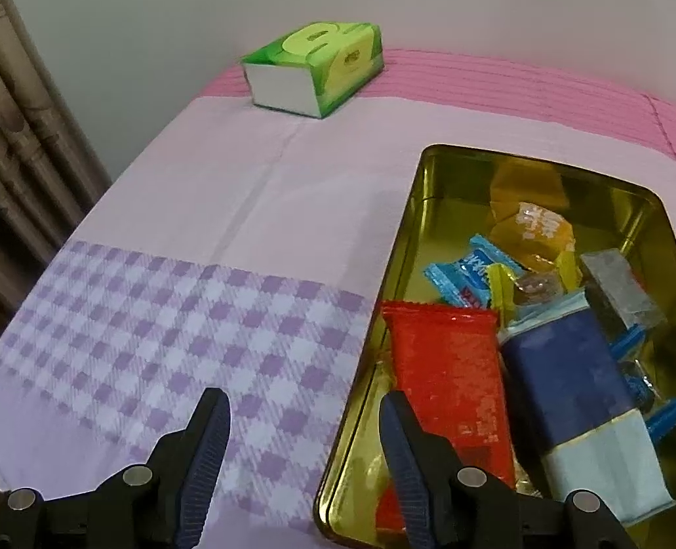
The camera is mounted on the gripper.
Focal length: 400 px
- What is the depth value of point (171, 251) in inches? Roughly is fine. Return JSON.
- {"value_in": 12}
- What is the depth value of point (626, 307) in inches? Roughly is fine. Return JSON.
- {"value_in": 7}
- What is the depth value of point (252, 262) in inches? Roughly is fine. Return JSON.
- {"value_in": 11}
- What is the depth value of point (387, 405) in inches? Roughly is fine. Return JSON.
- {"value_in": 4}
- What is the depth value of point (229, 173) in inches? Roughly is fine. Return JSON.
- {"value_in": 14}
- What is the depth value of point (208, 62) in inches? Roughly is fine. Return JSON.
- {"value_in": 23}
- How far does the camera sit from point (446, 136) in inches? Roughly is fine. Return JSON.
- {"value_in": 14}
